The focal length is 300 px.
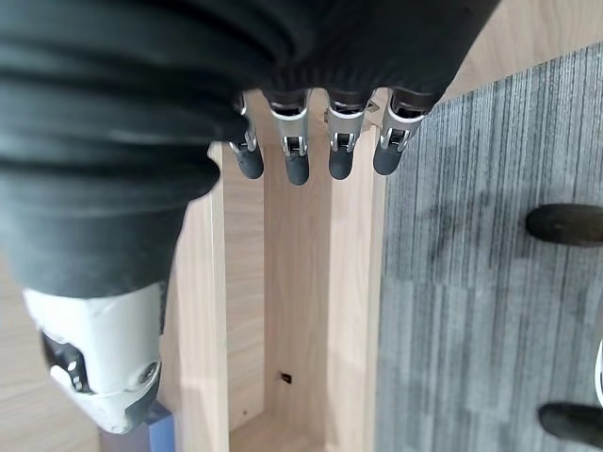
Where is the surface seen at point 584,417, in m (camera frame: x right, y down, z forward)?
(0.497, 0.296, 0.479)

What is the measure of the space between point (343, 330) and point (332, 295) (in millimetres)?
86

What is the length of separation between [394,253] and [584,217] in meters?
0.321

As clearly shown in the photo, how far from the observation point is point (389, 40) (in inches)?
2.50

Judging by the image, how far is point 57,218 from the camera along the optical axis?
0.167ft

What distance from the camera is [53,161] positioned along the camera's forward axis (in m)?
0.047

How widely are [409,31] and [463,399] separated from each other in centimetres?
74.5

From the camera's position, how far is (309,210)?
2.429 ft

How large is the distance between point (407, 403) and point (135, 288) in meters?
0.783

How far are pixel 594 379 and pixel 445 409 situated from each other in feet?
0.870

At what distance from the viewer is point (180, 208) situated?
0.065 m

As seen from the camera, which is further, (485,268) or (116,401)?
(485,268)

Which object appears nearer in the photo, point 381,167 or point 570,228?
point 381,167

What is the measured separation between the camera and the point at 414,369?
0.671 meters

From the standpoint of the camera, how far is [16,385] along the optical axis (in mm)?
476

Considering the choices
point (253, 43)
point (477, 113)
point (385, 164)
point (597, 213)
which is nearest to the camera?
point (253, 43)

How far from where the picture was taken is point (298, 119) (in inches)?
4.95

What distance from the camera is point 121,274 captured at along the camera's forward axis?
60 mm

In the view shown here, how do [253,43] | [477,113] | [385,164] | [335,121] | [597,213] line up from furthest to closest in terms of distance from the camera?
[477,113] > [597,213] > [385,164] > [335,121] > [253,43]

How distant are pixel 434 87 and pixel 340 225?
61.1 centimetres

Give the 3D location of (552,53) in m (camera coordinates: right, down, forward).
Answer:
(0.373, -0.263, 0.407)

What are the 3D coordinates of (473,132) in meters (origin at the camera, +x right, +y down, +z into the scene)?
(0.359, -0.209, 0.571)
